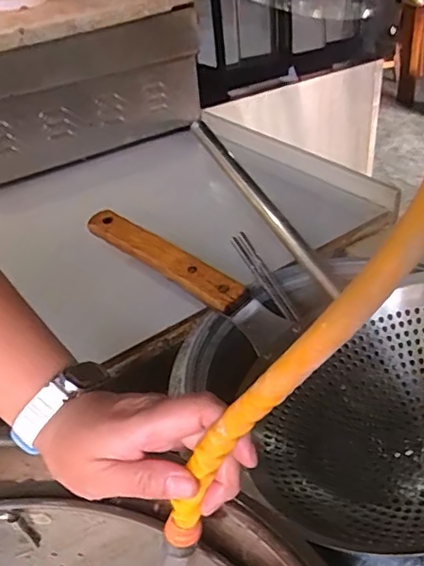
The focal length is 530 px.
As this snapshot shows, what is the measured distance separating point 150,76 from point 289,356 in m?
0.790

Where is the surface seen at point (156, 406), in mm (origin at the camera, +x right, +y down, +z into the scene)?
(-31, 70, 303)

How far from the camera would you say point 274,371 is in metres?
0.245

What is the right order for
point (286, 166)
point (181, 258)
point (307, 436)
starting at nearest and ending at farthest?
point (307, 436)
point (181, 258)
point (286, 166)

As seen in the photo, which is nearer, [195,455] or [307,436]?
[195,455]

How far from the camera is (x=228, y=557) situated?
355mm

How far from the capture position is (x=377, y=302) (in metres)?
0.196

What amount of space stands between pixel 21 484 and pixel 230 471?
19.1 cm

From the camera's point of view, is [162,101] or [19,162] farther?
[162,101]

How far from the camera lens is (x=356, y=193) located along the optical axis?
81.1cm

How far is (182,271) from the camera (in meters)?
0.573

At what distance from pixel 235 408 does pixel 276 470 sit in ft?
0.598

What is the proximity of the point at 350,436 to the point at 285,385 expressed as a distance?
0.250 meters

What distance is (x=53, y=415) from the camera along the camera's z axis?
0.340m

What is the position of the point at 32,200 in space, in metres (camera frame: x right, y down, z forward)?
(-0.269, -0.121, 0.874)

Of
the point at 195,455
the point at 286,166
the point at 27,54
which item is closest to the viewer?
the point at 195,455

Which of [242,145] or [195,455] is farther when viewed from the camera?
[242,145]

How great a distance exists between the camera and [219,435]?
282 mm

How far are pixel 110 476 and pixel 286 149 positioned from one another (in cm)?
71.6

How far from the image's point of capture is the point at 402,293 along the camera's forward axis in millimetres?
519

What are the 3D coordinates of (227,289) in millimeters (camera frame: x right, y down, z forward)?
(17, 8, 547)

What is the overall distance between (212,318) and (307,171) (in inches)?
16.98

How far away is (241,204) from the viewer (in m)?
0.813
